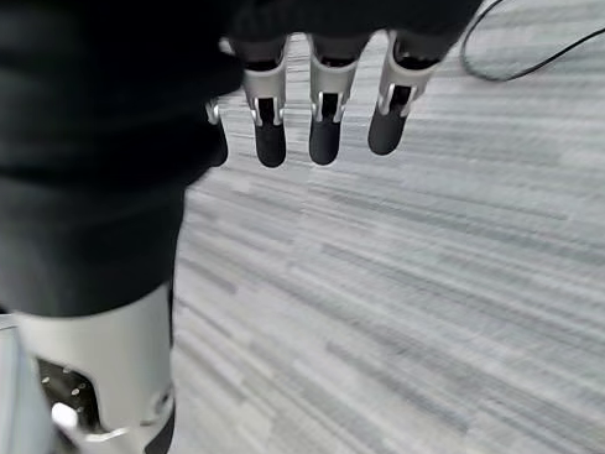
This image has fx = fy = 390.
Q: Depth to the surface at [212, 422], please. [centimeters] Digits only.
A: 97.0
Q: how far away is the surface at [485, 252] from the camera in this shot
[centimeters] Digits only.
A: 63.8
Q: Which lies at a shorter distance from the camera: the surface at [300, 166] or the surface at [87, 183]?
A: surface at [87, 183]
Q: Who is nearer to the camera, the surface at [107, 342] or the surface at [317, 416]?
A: surface at [107, 342]
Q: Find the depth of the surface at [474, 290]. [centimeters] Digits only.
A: 64.0
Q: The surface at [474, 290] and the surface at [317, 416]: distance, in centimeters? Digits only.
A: 39.5
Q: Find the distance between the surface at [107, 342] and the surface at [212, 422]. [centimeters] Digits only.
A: 105.2
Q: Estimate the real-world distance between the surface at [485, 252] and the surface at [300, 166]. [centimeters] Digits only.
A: 41.1
